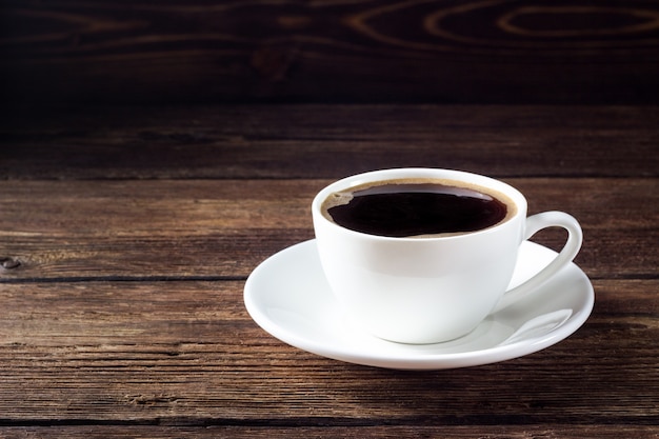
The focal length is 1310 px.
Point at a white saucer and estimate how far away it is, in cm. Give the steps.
Location: (336, 338)
Edges: (247, 310), (585, 319)
Size in pixels = √((585 − 247)² + (319 − 310)²) = 338 px
True size ≈ 14.5 cm
Depth = focal length × true size / size in pixels = 1310 × 14.5 / 338 = 56.2 cm
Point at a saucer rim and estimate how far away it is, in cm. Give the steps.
Location: (417, 359)
Edges: (250, 315), (575, 331)
Size in pixels = √((575 − 250)² + (331 − 315)²) = 325 px
True size ≈ 12.6 cm
Depth = focal length × true size / size in pixels = 1310 × 12.6 / 325 = 50.8 cm
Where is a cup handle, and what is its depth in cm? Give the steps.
Location: (556, 262)
Edges: (495, 312), (571, 215)
Size in pixels = √((571 − 495)² + (312 − 215)²) = 123 px
True size ≈ 5.3 cm
Depth = focal length × true size / size in pixels = 1310 × 5.3 / 123 = 56.4 cm
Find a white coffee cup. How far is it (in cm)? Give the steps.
Location: (432, 265)
Edges: (326, 274), (577, 251)
Size in pixels = √((577 − 326)² + (274 − 251)²) = 252 px
True size ≈ 10.5 cm
Depth = focal length × true size / size in pixels = 1310 × 10.5 / 252 = 54.6 cm
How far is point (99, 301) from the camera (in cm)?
62.7
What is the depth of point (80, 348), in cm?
57.4
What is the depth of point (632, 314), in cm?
59.7
